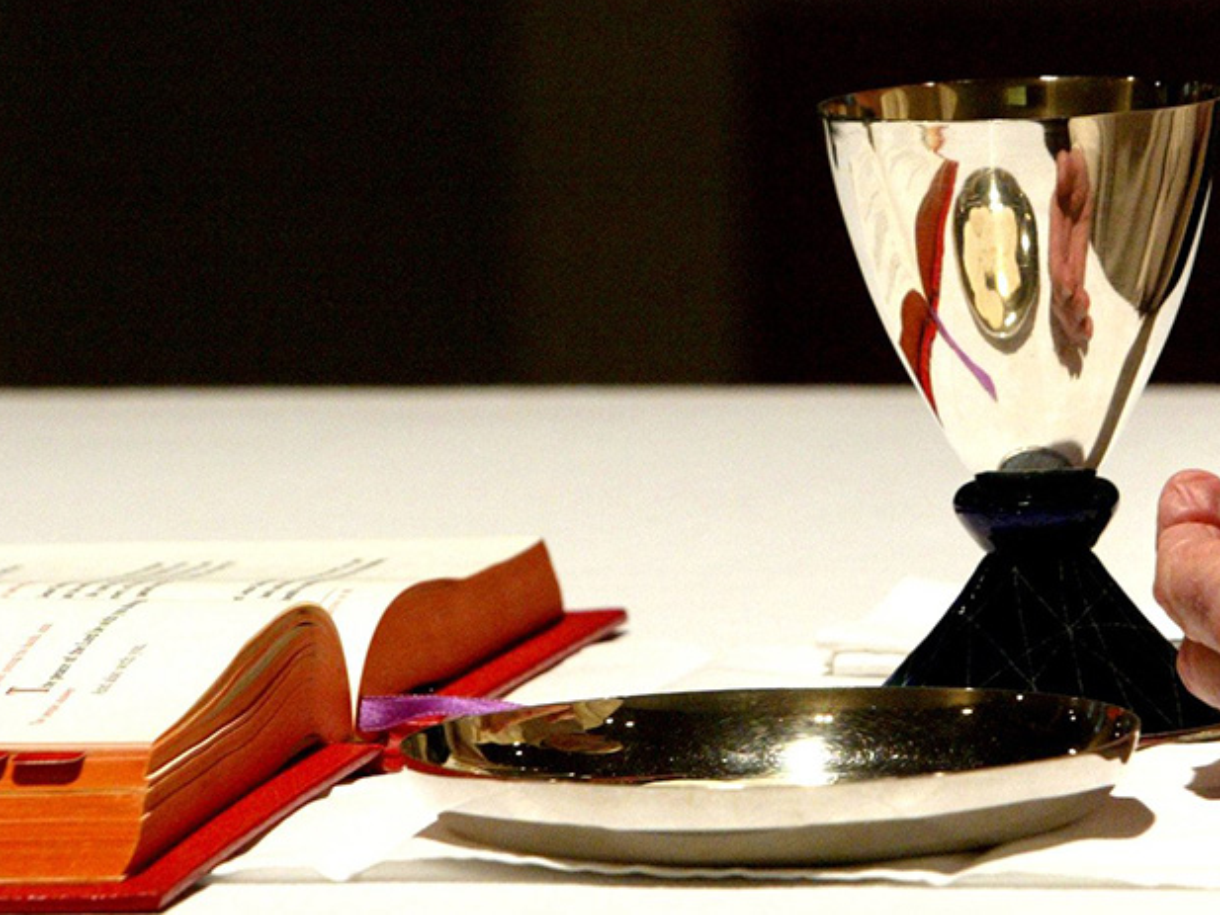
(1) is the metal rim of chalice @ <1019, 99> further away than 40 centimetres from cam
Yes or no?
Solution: Yes.
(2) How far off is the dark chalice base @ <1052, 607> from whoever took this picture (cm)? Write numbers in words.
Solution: One hundred four centimetres.
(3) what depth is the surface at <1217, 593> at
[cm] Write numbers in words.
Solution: Ninety-eight centimetres.
